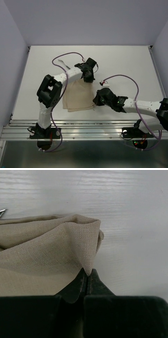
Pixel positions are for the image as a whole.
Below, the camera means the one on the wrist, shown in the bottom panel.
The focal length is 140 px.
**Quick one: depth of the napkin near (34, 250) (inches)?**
I'd say 5.8 inches.

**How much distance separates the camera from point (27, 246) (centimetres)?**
Its depth is about 14.4 centimetres.

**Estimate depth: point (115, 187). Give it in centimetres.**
Maybe 16.7 centimetres.

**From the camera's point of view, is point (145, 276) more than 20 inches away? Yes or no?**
No.

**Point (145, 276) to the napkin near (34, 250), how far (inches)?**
I get 7.5 inches.

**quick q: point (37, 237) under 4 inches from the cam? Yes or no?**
No.

